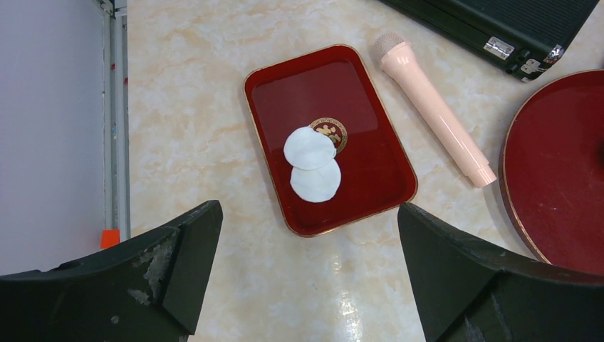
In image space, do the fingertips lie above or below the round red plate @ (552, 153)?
In the 2D image, the fingertips are below the round red plate @ (552, 153).
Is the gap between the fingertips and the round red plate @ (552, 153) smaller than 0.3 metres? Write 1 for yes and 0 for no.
0
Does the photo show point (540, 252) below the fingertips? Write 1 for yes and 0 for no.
1.
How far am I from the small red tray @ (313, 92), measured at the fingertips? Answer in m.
Close to 0.310 metres.
